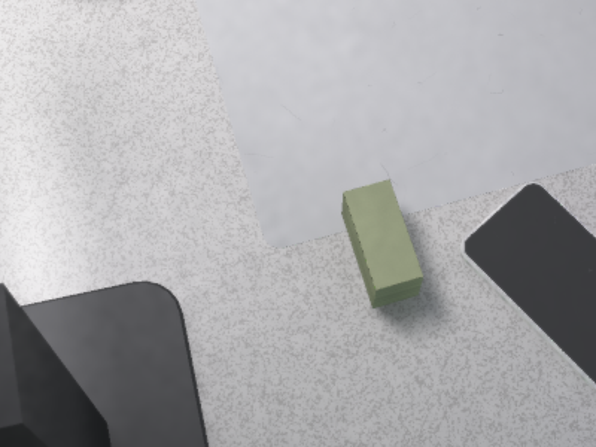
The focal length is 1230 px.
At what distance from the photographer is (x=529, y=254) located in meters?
0.768

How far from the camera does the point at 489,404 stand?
2.440 ft

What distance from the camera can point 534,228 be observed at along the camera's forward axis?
774 millimetres

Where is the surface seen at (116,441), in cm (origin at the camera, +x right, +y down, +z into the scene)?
(-10.5, 12.7, 72.8)

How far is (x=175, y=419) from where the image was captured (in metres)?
0.732

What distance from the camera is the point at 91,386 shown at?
73.9 centimetres

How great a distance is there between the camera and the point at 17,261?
77.7 centimetres

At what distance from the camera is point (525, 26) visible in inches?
32.84

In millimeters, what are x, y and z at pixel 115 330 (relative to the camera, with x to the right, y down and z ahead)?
(-109, 64, 751)

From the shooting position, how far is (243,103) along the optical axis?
2.671 ft

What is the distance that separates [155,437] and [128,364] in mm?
47
